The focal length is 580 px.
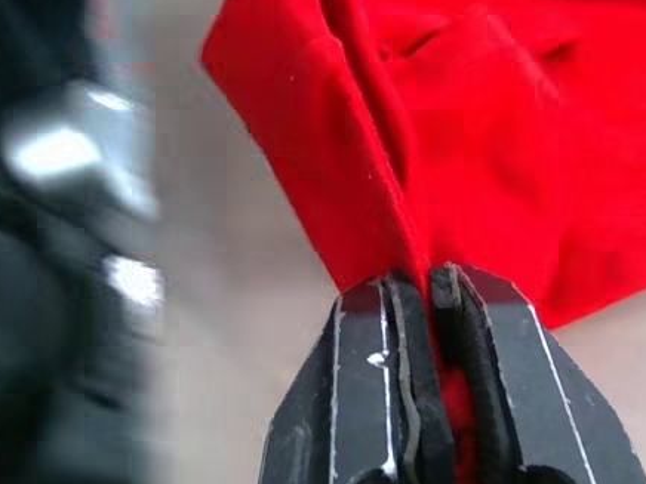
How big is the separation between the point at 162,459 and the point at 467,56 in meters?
0.13

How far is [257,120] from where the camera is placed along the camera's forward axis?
111 mm

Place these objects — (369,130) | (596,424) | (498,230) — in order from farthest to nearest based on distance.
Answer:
(498,230)
(369,130)
(596,424)

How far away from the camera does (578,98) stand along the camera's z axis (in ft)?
0.55

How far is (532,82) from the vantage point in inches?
5.31

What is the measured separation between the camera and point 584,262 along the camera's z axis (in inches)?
5.51

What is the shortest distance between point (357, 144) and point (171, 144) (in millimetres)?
113

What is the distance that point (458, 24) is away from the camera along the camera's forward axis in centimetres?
14.4

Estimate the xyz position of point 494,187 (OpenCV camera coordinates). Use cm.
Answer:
(3.8, -1.2, 12.8)

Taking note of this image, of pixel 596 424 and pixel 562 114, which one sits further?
pixel 562 114

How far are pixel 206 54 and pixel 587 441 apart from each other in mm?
98

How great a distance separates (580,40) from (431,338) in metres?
0.14

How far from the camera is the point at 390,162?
0.10 m

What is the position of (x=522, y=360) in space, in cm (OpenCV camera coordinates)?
(2.3, 1.4, 6.5)

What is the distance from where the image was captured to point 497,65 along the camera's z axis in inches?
5.21

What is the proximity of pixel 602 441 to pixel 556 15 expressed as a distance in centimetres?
15.8

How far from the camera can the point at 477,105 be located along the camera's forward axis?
0.422 feet

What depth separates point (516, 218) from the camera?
0.13 meters

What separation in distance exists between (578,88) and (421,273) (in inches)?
4.46

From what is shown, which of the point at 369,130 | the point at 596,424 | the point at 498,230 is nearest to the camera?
the point at 596,424

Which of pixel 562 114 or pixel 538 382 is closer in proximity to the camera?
pixel 538 382

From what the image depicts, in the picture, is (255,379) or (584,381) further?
(255,379)

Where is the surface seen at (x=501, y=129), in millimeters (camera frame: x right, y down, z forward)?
(41, -26, 129)
